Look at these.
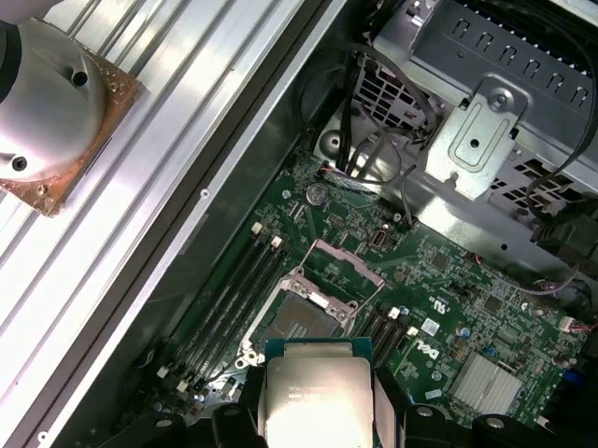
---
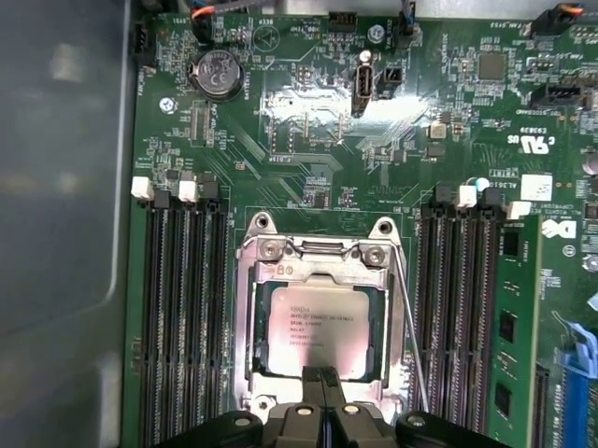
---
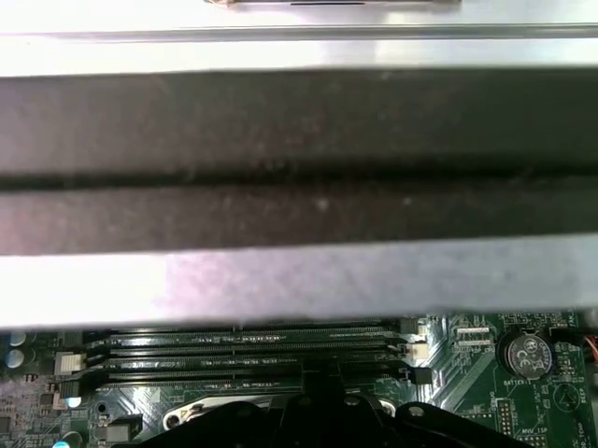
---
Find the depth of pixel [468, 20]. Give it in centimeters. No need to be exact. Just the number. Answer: 22
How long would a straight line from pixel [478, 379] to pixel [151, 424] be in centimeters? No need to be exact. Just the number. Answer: 15
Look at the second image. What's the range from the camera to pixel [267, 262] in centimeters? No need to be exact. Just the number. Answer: 16
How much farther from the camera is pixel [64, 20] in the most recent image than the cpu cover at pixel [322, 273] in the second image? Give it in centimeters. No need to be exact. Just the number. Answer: 5
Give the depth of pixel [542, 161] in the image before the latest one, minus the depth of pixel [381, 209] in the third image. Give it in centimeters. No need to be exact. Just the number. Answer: 14
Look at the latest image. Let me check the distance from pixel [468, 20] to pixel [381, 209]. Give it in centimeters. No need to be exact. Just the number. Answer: 25
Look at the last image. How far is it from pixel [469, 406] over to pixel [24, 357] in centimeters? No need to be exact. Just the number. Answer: 20
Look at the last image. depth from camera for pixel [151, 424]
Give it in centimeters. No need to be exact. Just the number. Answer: 16
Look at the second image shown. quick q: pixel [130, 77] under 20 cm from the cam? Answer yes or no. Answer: yes
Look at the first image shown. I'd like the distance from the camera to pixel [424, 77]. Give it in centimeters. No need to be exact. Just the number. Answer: 26
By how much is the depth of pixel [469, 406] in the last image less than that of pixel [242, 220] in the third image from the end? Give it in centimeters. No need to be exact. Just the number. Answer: 16
